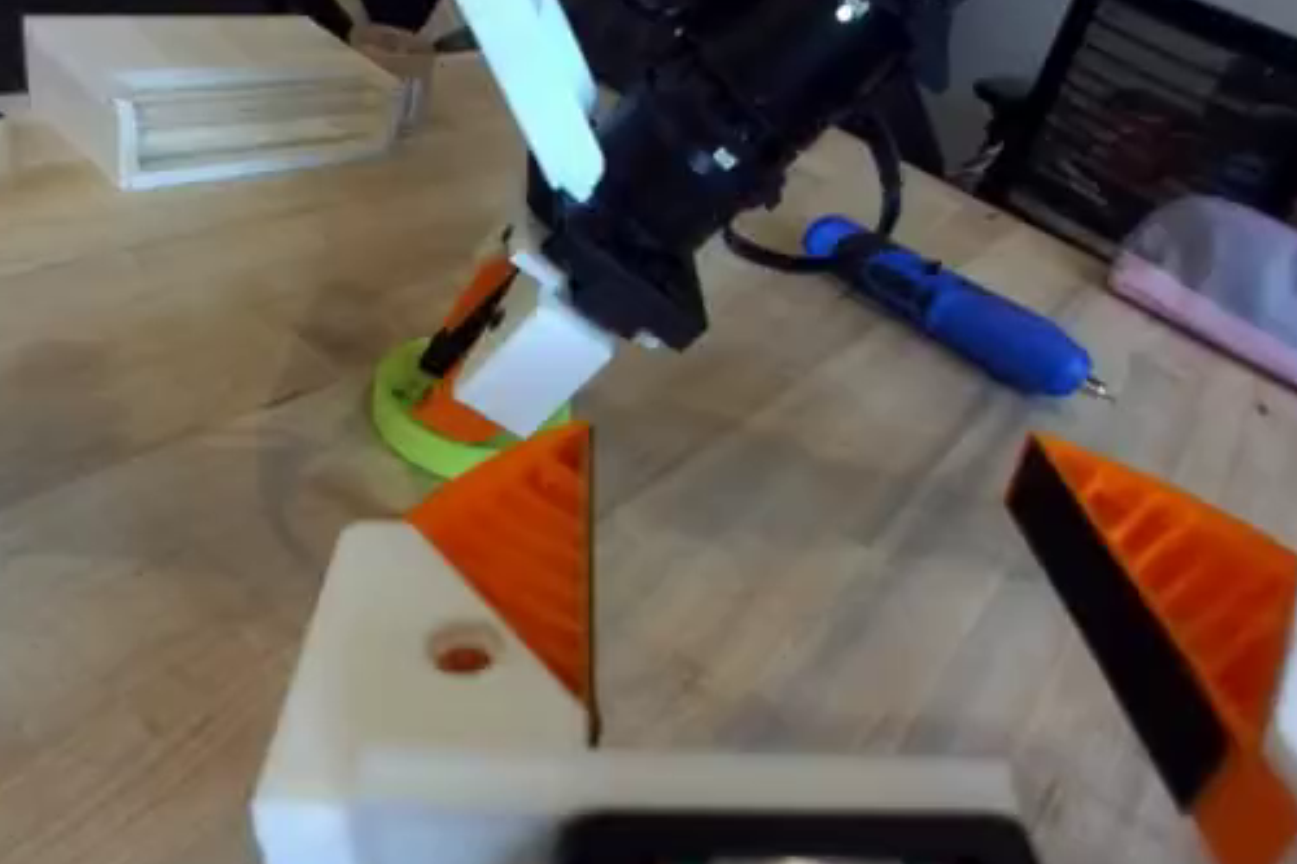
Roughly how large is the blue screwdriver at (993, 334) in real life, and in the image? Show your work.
True span ≈ 23.9 cm
Edges: (804, 238), (1112, 395)
Apparent span = sqrt((1112 - 804)^2 + (395 - 238)^2) = 346 px
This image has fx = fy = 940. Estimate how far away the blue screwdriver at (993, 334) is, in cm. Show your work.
Distance from the camera = focal length * true span / apparent span = 940 * 23.9 / 346 = 64.9 cm
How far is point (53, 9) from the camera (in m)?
2.560
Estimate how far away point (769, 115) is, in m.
0.310
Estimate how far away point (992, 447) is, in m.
0.560
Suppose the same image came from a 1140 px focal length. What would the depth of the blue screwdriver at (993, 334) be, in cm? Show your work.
Distance from the camera = focal length * true span / apparent span = 1140 * 23.9 / 346 = 78.7 cm
